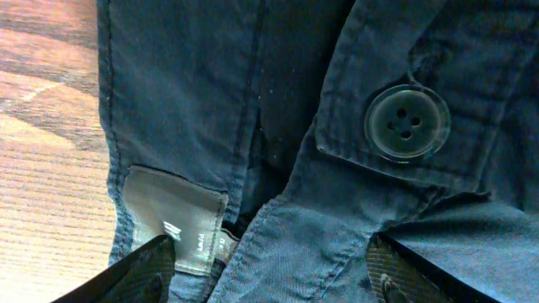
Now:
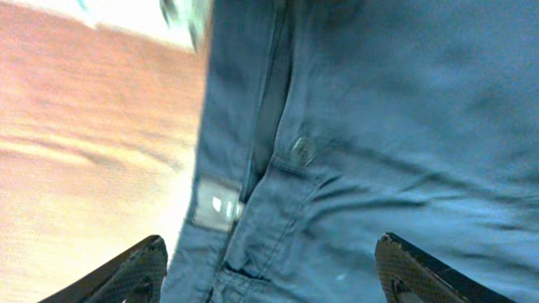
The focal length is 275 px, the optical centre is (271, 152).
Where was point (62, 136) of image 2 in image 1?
out of view
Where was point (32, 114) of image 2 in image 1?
out of view
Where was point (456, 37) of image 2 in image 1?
out of view
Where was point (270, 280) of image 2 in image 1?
out of view
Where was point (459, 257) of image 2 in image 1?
out of view
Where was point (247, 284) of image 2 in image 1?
out of view
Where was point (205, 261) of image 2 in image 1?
out of view
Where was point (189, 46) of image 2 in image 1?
out of view
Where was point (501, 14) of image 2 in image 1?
out of view
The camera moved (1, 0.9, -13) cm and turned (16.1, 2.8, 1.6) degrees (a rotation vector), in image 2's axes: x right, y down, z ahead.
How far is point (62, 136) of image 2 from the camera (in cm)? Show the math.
In image 1: out of view, so can't triangulate
Depth ≈ 20.2 cm
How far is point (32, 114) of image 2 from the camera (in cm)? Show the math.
In image 1: out of view, so can't triangulate
Depth ≈ 19.8 cm
